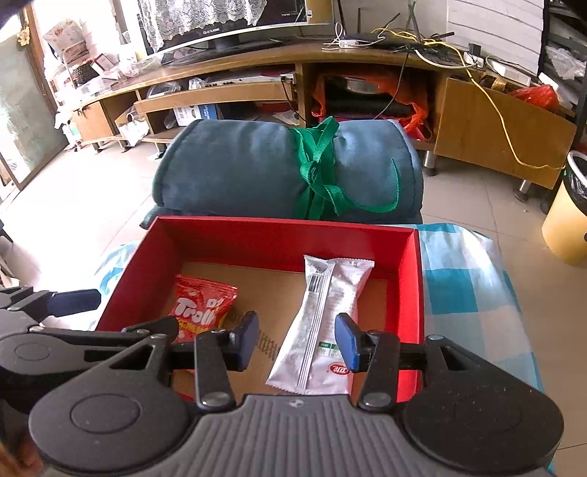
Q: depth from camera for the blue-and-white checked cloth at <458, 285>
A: 25.9 centimeters
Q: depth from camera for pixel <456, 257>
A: 27.9 centimeters
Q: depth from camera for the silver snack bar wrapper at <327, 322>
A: 23.5 centimeters
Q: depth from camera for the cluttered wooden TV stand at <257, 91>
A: 67.7 centimeters
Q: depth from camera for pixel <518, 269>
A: 55.7 centimeters
